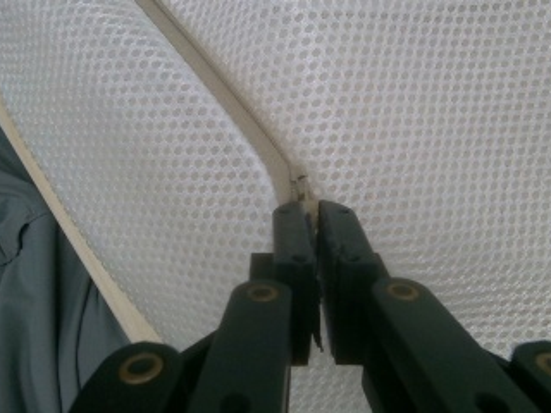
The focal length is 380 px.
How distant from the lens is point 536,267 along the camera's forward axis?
0.358 feet

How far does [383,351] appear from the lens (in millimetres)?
65

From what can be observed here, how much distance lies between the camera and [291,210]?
0.094 meters

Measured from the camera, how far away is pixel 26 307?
23.1 cm

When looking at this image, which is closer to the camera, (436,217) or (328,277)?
(328,277)

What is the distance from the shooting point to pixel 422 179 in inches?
5.26

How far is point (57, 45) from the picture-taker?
5.25 inches

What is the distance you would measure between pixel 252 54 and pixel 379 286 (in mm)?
110

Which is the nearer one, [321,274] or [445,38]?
[321,274]

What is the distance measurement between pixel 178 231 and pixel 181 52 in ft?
0.201

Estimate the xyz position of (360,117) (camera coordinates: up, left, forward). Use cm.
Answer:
(3.2, -3.1, 13.6)

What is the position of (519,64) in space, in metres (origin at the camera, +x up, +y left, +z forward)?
(0.052, -0.090, 0.136)

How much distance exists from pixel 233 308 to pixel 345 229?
3.4 centimetres

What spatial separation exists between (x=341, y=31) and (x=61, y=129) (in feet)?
0.366

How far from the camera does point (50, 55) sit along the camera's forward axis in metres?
0.136

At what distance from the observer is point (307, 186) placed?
0.118 m

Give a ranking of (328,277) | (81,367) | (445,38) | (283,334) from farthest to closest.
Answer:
1. (81,367)
2. (445,38)
3. (328,277)
4. (283,334)

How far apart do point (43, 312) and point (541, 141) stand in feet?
0.888

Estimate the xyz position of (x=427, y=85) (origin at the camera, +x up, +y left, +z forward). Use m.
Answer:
(0.045, -0.057, 0.138)

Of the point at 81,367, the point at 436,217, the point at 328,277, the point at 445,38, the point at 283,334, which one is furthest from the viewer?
the point at 81,367

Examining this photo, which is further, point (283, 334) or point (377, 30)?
point (377, 30)

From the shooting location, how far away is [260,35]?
0.146 m

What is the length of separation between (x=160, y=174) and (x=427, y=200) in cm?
9.0
